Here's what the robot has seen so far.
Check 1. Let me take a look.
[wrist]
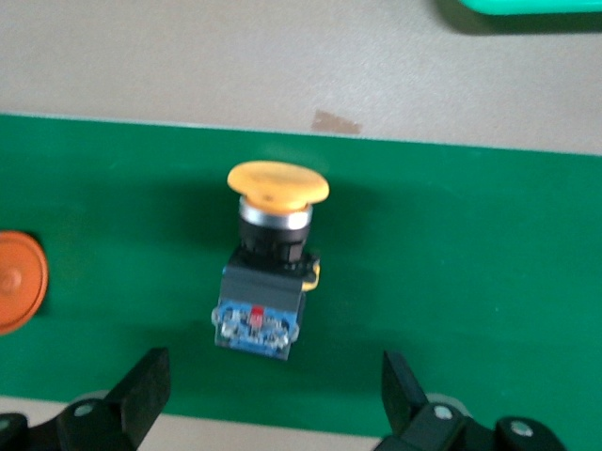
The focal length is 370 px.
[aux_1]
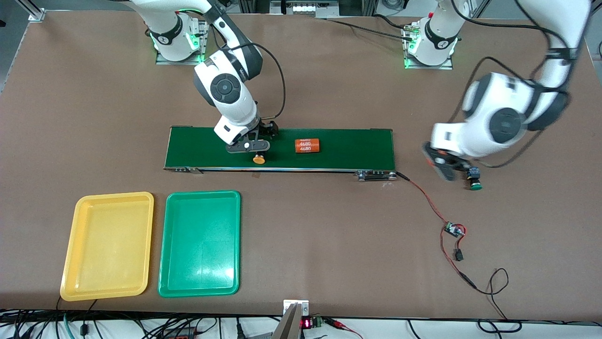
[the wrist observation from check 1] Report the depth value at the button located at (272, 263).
About 14.3 cm.
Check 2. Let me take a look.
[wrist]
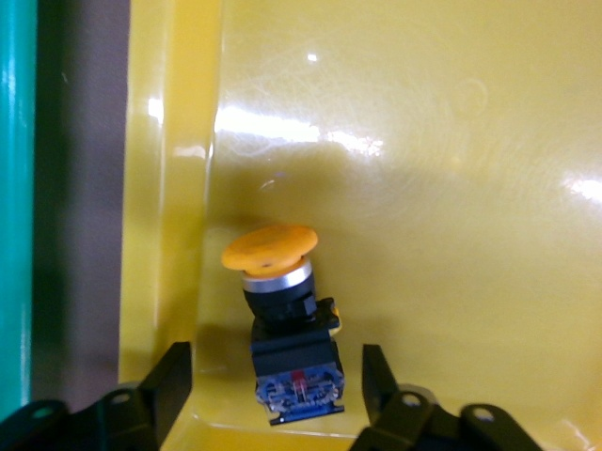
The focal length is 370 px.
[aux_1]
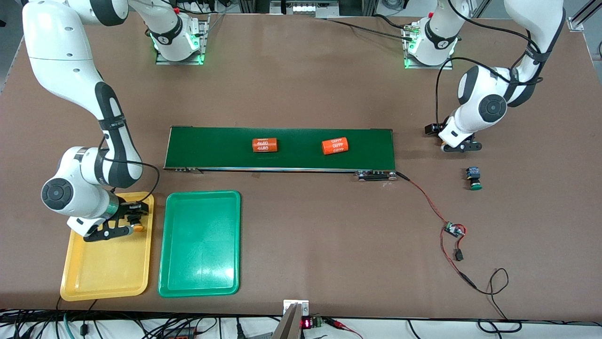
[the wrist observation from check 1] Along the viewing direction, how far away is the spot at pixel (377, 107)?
About 21.7 cm.
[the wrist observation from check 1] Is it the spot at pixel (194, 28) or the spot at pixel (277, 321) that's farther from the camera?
The spot at pixel (194, 28).
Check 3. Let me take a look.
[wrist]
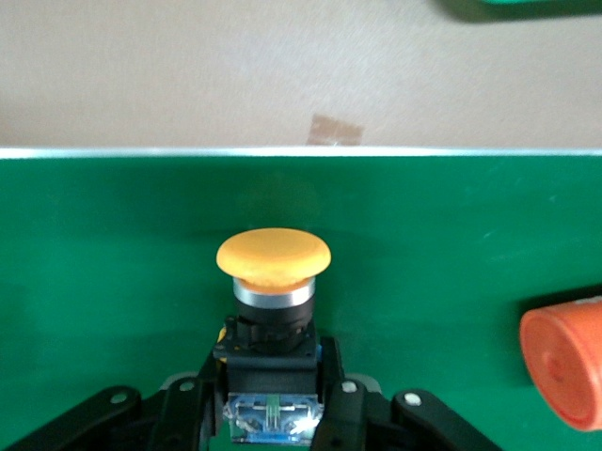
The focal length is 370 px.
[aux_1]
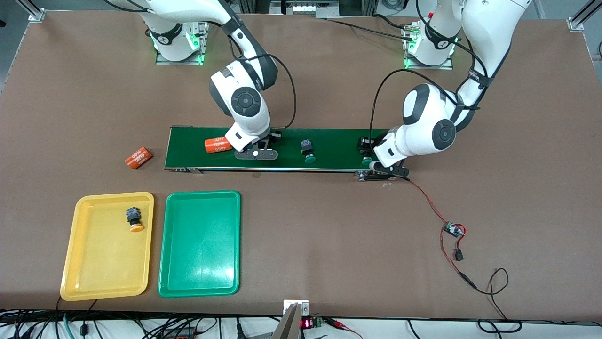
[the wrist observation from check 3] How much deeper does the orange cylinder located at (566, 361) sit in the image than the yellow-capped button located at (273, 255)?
About 2.2 cm.
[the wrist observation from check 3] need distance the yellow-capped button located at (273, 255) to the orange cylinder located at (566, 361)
About 12.8 cm.
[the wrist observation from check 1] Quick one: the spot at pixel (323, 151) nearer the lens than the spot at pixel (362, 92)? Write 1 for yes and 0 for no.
1
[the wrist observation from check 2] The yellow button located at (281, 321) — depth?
About 14.6 cm.
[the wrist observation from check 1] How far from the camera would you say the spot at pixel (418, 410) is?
About 11.1 cm.
